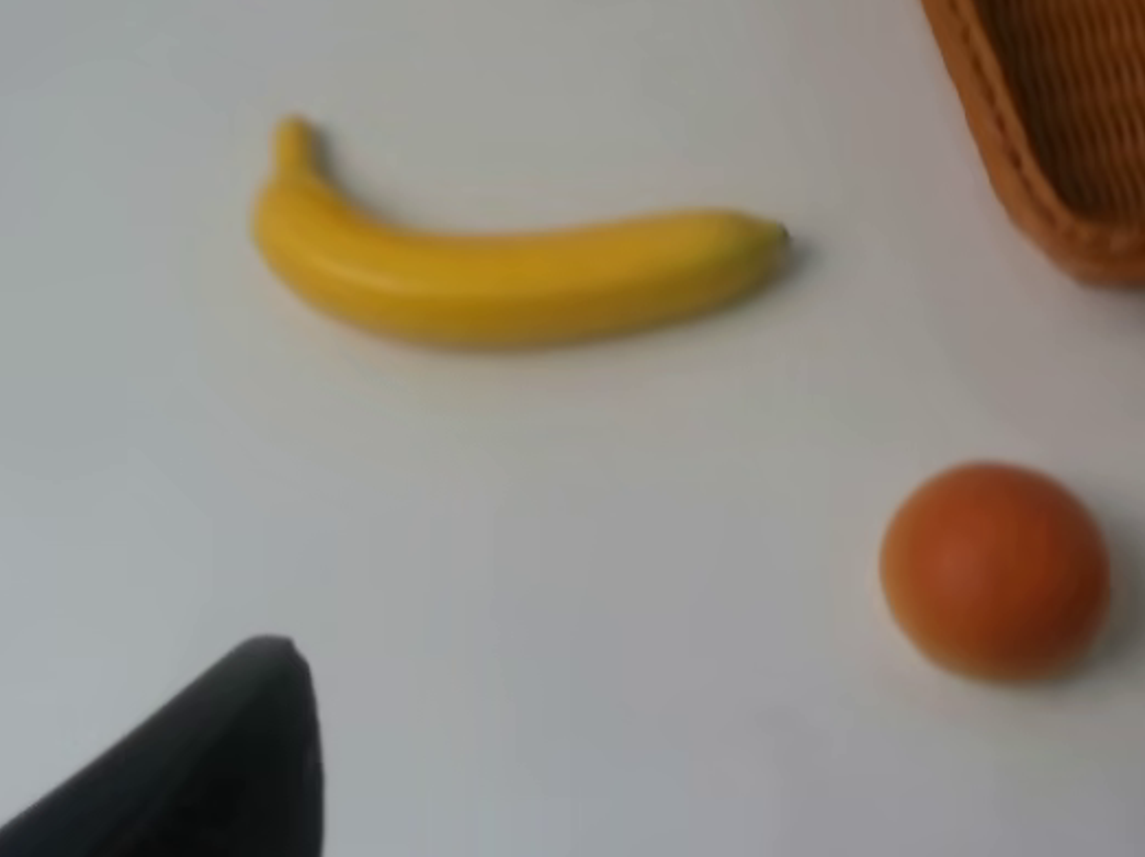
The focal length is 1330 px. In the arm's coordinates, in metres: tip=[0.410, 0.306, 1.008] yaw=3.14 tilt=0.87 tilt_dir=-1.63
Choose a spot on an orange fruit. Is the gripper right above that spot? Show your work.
Orange fruit: pixel (994, 568)
Spot straight below the gripper: below the picture
Gap right in the picture ≈ 0.095 m
Gap up in the picture ≈ 0.082 m
Picture right, in the arm's axes = (cos(yaw), sin(yaw)) = (cos(3.14), sin(3.14)) = (-1.000, 0.002)
Picture up, in the arm's axes = (-sin(yaw), cos(yaw)) = (-0.002, -1.000)
Move = gap right × picture right + gap up × picture up = 0.095 × (-1.000, 0.002) + 0.082 × (-0.002, -1.000) = (-0.095, -0.082) m
Goal = tip + move = (0.410, 0.306) + (-0.095, -0.082) = (0.315, 0.224) m
Length of the move = √((-0.095)² + (-0.082)²) = 0.125 m
Lined up (within 0.02 m)? 0.125 ≥ 0.02, so no
